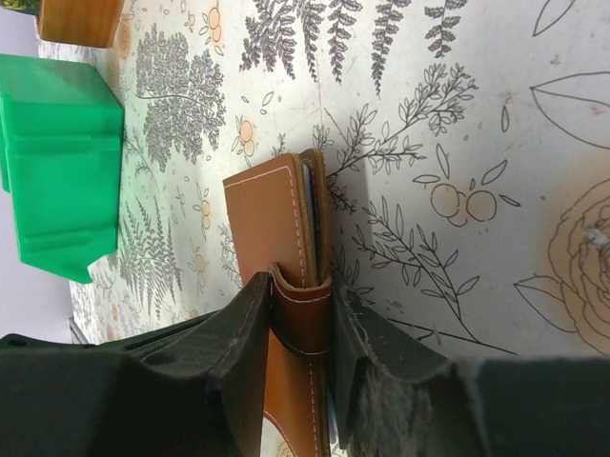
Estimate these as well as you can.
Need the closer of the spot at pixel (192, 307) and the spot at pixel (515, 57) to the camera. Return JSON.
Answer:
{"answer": "spot at pixel (515, 57)"}
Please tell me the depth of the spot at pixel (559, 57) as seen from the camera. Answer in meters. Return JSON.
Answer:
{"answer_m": 0.088}
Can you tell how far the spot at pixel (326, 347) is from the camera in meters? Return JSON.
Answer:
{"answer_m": 0.081}
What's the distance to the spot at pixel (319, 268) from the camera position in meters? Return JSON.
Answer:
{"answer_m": 0.134}
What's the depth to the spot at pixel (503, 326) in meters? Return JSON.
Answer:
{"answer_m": 0.105}
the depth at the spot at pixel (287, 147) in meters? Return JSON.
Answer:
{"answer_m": 0.166}
